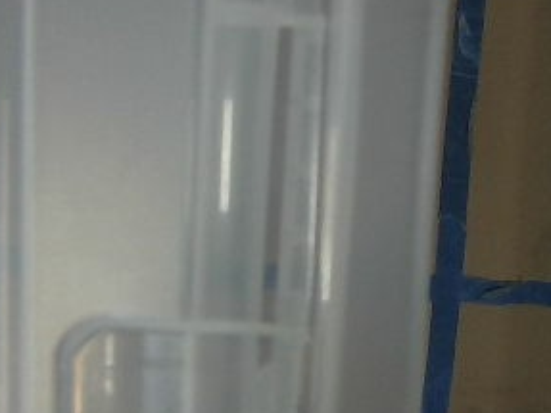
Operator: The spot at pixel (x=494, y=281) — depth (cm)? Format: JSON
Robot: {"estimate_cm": 31.5}
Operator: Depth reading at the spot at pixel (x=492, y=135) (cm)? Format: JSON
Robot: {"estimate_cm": 30.4}
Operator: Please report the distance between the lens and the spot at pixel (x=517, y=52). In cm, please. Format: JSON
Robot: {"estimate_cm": 29.8}
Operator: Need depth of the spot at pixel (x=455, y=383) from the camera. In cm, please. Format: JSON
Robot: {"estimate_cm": 32.4}
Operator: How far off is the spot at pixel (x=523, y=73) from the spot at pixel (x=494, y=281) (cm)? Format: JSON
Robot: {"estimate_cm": 7.5}
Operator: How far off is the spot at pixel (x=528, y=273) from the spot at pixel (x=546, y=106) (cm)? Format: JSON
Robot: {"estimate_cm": 6.0}
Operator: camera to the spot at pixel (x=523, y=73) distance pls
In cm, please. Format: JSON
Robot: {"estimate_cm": 29.9}
